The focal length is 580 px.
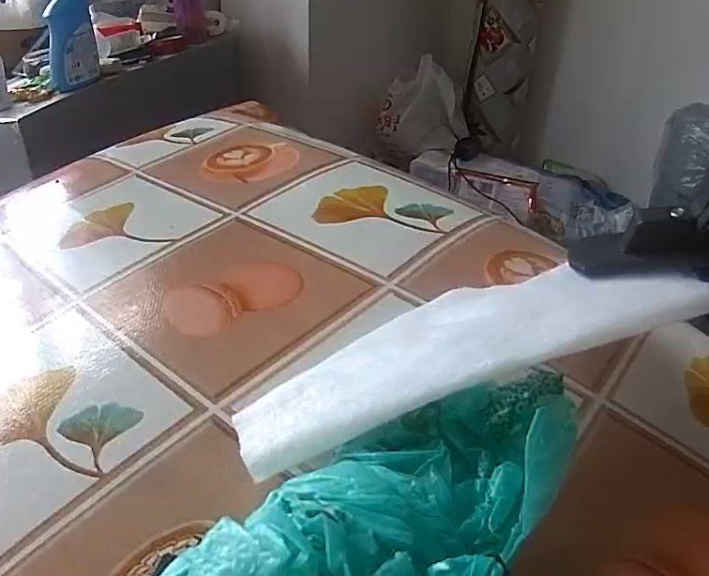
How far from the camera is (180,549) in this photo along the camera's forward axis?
0.14 metres

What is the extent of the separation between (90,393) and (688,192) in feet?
4.32

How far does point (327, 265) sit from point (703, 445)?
6.95 inches

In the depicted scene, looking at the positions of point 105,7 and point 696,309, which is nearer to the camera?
point 696,309

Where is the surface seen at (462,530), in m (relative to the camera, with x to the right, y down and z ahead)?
(0.021, 0.045, 0.102)

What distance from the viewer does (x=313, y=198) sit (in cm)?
31.5

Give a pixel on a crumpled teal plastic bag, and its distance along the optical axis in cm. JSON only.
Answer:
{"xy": [379, 559], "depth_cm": 9.0}

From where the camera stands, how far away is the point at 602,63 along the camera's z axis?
136.0 centimetres

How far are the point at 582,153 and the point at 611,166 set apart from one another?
0.295 ft

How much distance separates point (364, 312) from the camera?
0.23 meters

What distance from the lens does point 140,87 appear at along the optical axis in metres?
0.95

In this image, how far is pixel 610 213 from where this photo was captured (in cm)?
122.3

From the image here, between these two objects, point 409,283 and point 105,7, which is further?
point 105,7

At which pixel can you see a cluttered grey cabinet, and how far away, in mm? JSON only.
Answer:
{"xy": [79, 109], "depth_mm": 854}

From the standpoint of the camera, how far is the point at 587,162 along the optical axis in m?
1.52

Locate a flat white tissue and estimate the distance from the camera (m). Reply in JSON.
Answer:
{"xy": [463, 362], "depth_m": 0.134}

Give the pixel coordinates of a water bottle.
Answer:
(698, 146)

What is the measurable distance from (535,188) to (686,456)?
1156 millimetres

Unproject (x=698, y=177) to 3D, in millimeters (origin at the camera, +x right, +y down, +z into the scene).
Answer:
(761, -291, 1119)

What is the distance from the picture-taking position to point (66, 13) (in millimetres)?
781

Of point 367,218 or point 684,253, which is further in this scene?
point 367,218
